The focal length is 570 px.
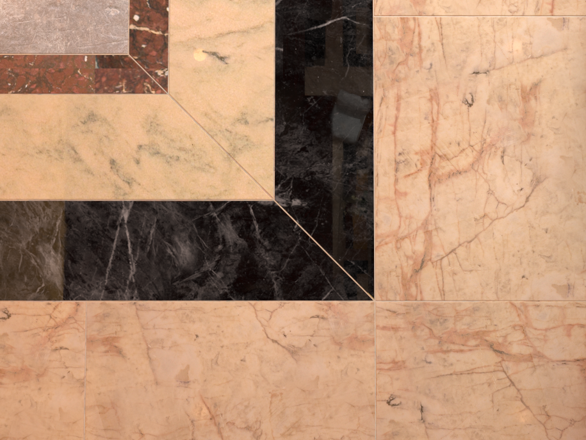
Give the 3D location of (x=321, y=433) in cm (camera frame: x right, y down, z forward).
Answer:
(6, 48, 130)

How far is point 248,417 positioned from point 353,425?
0.24 m

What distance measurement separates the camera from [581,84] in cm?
129

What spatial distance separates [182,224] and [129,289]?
0.19 m

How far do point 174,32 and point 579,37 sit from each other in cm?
94

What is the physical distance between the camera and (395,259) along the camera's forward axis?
51.0 inches

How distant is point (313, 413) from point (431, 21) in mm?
938

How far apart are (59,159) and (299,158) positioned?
0.55 meters

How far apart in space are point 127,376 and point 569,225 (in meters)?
1.06

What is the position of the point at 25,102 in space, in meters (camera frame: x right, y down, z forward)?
(-0.62, -0.27, 1.31)

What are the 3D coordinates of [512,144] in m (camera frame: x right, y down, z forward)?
(0.50, -0.17, 1.29)

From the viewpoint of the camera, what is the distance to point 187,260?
130cm

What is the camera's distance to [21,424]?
51.7 inches

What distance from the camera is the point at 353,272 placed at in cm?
130

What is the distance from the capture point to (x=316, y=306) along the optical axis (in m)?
1.30

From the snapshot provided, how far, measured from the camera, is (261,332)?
1301 mm

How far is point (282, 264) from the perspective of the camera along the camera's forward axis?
4.26 feet

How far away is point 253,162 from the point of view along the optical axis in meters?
1.30
